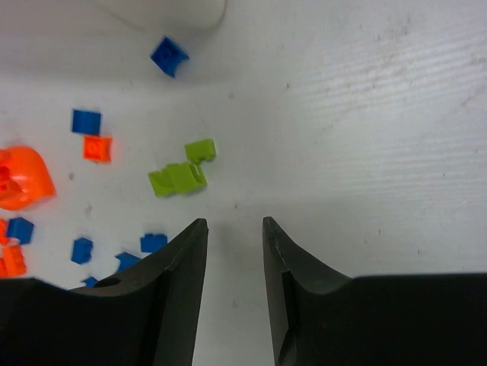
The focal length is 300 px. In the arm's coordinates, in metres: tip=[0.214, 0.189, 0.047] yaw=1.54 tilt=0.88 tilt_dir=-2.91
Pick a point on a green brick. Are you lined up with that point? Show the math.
Green brick: at (202, 150)
Where the gripper would land, going straight down: (251, 216)
Offset right in the image ~ -0.026 m
Offset up in the image ~ 0.039 m
Image right, in the arm's axes = (cos(yaw), sin(yaw)) = (cos(1.54), sin(1.54)) = (0.031, 1.000)
Image up, in the arm's axes = (-sin(yaw), cos(yaw)) = (-1.000, 0.031)
Move = offset right * image right + offset up * image up = -0.026 * (0.031, 1.000) + 0.039 * (-1.000, 0.031) = (-0.040, -0.025) m
Goal = tip + move = (0.214, 0.189) + (-0.040, -0.025) = (0.174, 0.164) m
Length of the move = sqrt((-0.040)**2 + (-0.025)**2) = 0.047 m
Lined up (within 0.02 m)? 0.047 >= 0.02, so no
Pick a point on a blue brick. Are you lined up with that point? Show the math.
Blue brick: at (168, 55)
Where the gripper would land, going straight down: (251, 216)
Offset right in the image ~ -0.045 m
Offset up in the image ~ 0.095 m
Image right, in the arm's axes = (cos(yaw), sin(yaw)) = (cos(1.54), sin(1.54)) = (0.031, 1.000)
Image up, in the arm's axes = (-sin(yaw), cos(yaw)) = (-1.000, 0.031)
Move = offset right * image right + offset up * image up = -0.045 * (0.031, 1.000) + 0.095 * (-1.000, 0.031) = (-0.096, -0.042) m
Goal = tip + move = (0.214, 0.189) + (-0.096, -0.042) = (0.118, 0.147) m
Length of the move = sqrt((-0.096)**2 + (-0.042)**2) = 0.105 m
Lined up (within 0.02 m)? 0.105 >= 0.02, so no
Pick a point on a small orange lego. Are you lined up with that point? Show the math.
Small orange lego: at (97, 145)
Where the gripper would land, going straight down: (251, 216)
Offset right in the image ~ -0.100 m
Offset up in the image ~ 0.045 m
Image right, in the arm's axes = (cos(yaw), sin(yaw)) = (cos(1.54), sin(1.54)) = (0.031, 1.000)
Image up, in the arm's axes = (-sin(yaw), cos(yaw)) = (-1.000, 0.031)
Move = offset right * image right + offset up * image up = -0.100 * (0.031, 1.000) + 0.045 * (-1.000, 0.031) = (-0.048, -0.099) m
Goal = tip + move = (0.214, 0.189) + (-0.048, -0.099) = (0.166, 0.090) m
Length of the move = sqrt((-0.048)**2 + (-0.099)**2) = 0.110 m
Lined up (within 0.02 m)? 0.110 >= 0.02, so no
